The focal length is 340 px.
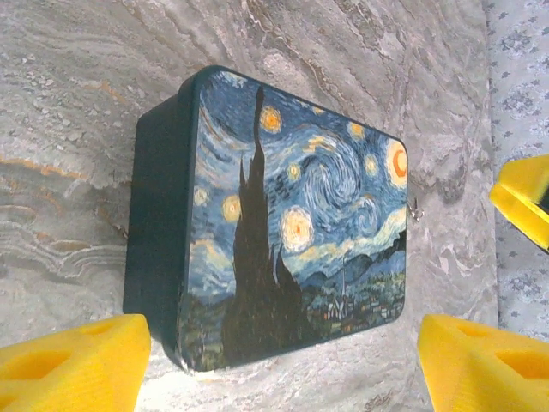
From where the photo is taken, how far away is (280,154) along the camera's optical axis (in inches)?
6.45

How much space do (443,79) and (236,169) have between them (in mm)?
450

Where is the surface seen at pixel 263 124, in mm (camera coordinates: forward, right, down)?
(157, -7, -38)

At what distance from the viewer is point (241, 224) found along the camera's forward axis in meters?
0.148

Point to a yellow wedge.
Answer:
[523,207]

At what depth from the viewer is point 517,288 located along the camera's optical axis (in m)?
0.640

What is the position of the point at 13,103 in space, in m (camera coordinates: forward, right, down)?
(0.155, -0.123, -0.048)

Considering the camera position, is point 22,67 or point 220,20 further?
point 220,20

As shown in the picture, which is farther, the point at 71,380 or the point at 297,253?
the point at 297,253

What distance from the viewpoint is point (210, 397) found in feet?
0.717

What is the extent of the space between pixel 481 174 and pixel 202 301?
0.591 meters

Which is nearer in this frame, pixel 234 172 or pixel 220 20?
pixel 234 172

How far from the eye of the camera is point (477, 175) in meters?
0.563

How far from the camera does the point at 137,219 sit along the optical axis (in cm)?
17.4

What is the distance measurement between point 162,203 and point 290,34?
0.200m

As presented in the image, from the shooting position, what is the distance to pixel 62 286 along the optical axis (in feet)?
0.543

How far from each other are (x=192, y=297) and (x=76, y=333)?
56 mm

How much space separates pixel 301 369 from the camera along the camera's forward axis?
0.274 meters
